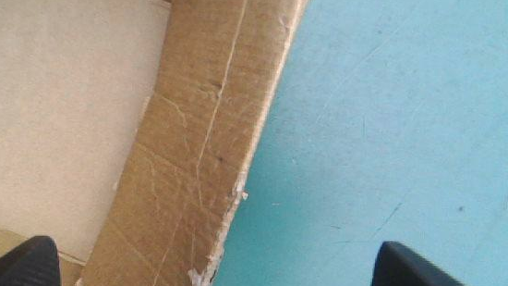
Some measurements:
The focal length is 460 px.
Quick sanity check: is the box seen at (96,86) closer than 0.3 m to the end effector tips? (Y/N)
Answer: Y
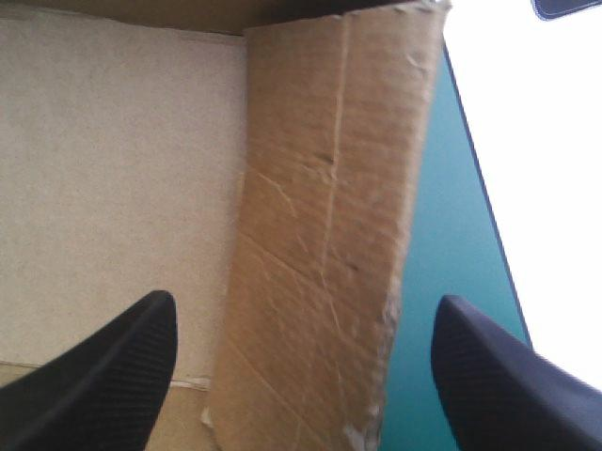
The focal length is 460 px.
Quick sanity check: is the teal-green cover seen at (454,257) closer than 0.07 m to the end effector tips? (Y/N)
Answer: N
